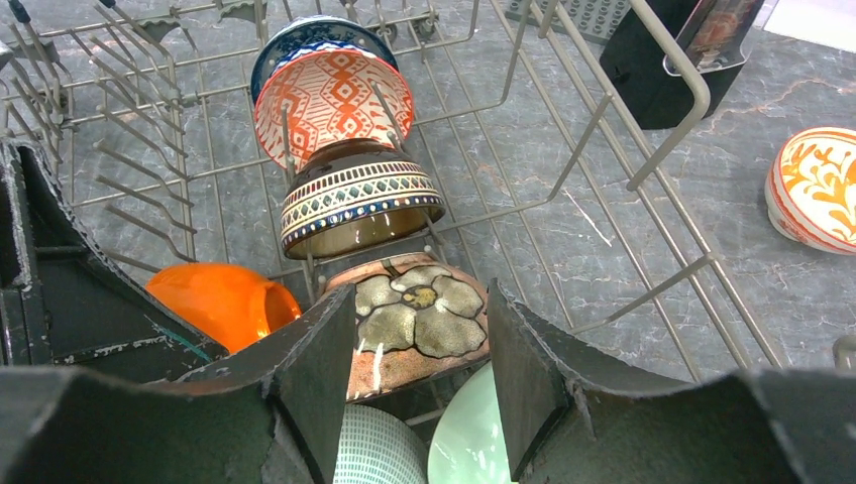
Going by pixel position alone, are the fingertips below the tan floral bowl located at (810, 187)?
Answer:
yes
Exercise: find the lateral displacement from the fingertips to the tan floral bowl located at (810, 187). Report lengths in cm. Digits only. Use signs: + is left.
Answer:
-35.2
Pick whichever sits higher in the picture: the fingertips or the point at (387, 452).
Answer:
the fingertips
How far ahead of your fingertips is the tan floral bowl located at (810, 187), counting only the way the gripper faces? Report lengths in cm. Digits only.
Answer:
20.8
